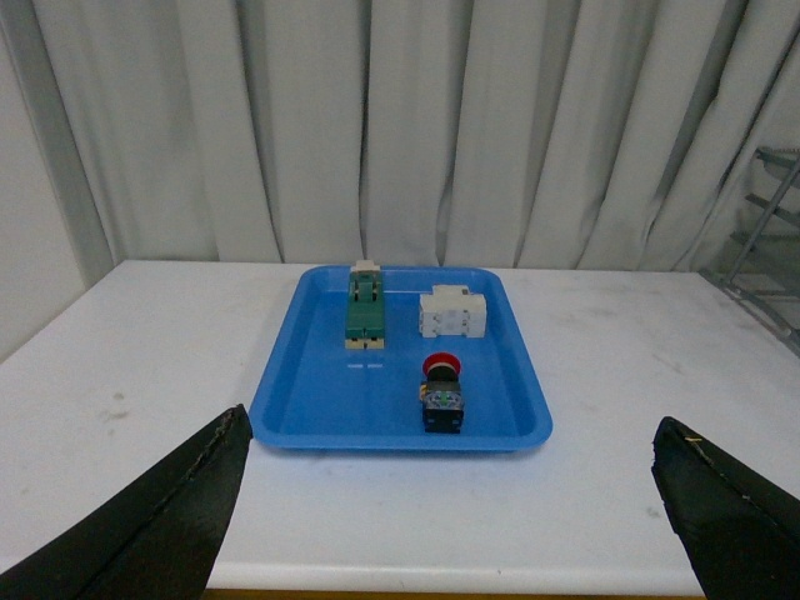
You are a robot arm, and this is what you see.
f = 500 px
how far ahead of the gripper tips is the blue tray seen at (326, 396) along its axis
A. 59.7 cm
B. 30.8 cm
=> B
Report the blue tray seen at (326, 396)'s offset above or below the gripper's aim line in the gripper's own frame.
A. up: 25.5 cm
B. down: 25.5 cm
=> B
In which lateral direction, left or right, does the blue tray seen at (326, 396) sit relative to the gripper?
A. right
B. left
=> B
